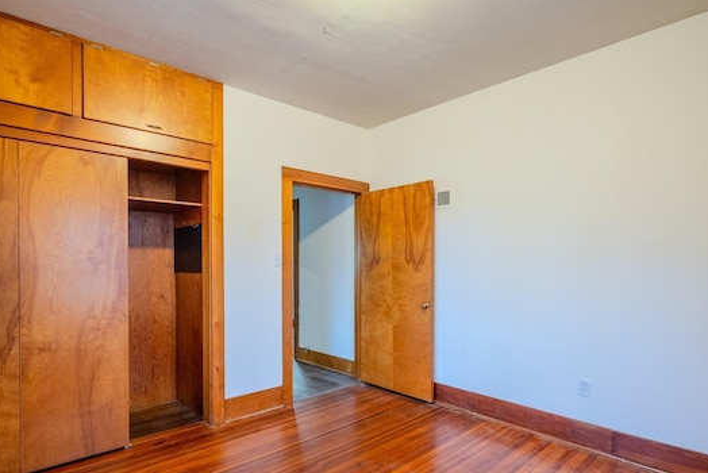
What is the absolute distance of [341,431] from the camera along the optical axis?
9.61 ft

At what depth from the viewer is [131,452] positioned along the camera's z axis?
8.66 ft

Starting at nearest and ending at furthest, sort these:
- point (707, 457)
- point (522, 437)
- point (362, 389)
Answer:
point (707, 457)
point (522, 437)
point (362, 389)

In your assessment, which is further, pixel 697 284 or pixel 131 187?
pixel 131 187

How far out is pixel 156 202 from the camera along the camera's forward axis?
299 cm

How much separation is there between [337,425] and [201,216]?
1974 mm

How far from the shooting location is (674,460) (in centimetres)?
228

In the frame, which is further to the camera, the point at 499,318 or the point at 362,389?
the point at 362,389

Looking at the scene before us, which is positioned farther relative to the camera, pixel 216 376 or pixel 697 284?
pixel 216 376

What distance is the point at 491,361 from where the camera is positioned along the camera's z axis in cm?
320

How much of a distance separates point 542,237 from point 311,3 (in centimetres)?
221

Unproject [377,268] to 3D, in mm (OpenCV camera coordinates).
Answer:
(242, 330, 4033)

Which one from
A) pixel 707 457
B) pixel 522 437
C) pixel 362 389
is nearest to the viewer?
pixel 707 457

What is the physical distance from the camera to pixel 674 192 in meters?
2.39

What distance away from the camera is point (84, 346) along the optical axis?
2.54 m

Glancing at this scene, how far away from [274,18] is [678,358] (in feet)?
10.3

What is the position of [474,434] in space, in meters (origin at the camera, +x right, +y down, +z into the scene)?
(0.90, 1.48, 2.87)

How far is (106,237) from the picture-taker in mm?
2662

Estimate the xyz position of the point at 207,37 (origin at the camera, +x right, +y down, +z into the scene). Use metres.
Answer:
(-0.93, -1.26, 2.59)

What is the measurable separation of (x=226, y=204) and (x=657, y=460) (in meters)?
3.43

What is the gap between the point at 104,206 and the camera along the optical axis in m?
2.66

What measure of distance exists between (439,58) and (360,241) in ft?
6.58

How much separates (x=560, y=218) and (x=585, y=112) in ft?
2.45
